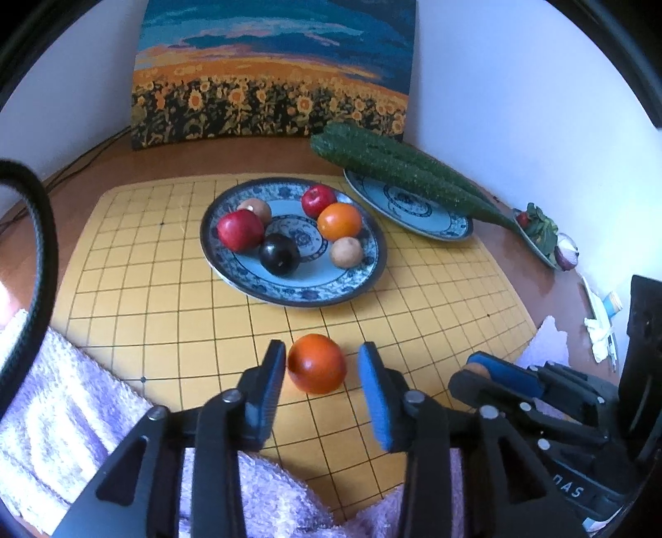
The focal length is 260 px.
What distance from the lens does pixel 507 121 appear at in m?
0.337

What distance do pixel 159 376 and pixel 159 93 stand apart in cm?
37.1

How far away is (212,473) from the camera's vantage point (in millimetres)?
44

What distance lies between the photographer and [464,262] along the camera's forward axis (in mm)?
249

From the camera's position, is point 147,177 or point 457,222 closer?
point 147,177

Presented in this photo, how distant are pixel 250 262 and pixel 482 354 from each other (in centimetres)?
17.0

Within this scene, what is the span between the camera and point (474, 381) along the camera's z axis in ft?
0.359

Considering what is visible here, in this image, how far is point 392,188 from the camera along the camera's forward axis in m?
0.297

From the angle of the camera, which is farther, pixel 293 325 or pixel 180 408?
pixel 293 325

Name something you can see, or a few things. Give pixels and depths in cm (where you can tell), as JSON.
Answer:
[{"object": "sunflower painting", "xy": [273, 71], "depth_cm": 28.2}, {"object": "orange fruit", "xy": [317, 363], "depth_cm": 11.8}, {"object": "blue-and-white plate", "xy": [289, 289], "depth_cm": 16.7}, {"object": "salad dish", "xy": [542, 236]}]

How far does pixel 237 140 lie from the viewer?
321mm

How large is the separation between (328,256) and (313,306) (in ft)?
0.190

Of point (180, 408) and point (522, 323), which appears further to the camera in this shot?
point (522, 323)

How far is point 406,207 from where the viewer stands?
277 millimetres

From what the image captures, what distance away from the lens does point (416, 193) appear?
263 millimetres

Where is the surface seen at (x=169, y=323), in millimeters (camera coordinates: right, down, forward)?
(-94, 26, 137)

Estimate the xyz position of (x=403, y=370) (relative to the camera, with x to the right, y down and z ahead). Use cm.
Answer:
(5.5, 5.9, 15.5)

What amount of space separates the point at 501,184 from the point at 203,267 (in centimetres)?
59.9
